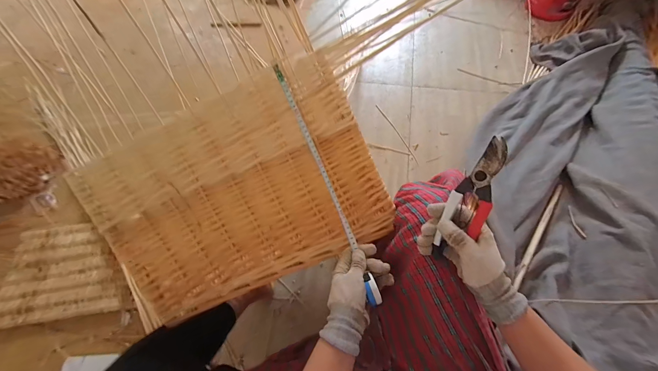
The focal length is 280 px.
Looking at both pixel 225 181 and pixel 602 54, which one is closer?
pixel 225 181

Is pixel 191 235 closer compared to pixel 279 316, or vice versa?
pixel 191 235

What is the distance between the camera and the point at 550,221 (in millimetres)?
899

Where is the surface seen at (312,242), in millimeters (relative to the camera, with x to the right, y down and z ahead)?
(-33, 116, 560)

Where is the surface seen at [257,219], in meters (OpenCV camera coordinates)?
(-0.140, 0.067, 0.541)

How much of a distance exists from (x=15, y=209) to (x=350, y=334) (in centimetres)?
135.2

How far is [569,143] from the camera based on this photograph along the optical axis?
3.201 feet

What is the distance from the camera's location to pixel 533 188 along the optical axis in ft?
2.931

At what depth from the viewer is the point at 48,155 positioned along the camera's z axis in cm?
111.3

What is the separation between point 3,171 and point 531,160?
1.888 m

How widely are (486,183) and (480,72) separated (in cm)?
114.9

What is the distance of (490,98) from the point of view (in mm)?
1202

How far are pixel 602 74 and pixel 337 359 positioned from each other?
4.849 feet

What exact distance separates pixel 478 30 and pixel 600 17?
54.5cm

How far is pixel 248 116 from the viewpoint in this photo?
0.508 m

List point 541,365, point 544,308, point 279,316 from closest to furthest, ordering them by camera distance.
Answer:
point 541,365, point 544,308, point 279,316

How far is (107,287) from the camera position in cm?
91.6

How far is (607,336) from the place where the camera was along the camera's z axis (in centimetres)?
68.0

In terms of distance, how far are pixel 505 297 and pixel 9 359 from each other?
1328 millimetres

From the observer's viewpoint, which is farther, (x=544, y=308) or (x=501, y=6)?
(x=501, y=6)

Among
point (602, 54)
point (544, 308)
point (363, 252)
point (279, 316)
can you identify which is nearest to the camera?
point (363, 252)

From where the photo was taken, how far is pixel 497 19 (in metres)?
1.422

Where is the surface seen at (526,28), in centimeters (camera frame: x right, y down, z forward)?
(98.9, -78.9, 138.8)
